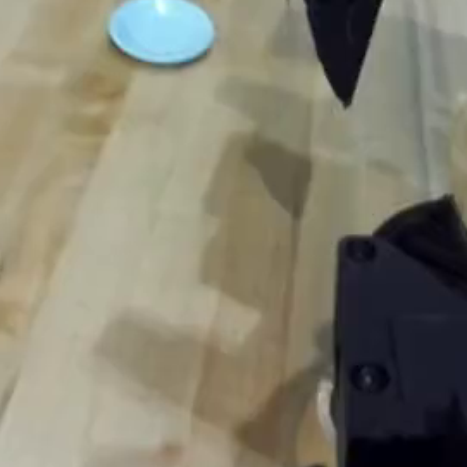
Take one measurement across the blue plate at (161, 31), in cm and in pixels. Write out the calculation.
Real size ≈ 8.2 cm
Edges: (107, 29), (214, 29)
Size in pixels = 214 - 107 = 107 px
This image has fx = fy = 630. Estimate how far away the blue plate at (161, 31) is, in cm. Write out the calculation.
Distance = focal length × real size / size in pixels = 630 × 8.2 / 107 = 48.3 cm
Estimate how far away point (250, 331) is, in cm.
35.6
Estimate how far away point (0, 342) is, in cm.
32.6
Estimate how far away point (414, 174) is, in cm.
45.7
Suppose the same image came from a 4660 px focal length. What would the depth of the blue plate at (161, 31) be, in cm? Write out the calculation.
Distance = focal length × real size / size in pixels = 4660 × 8.2 / 107 = 357.1 cm
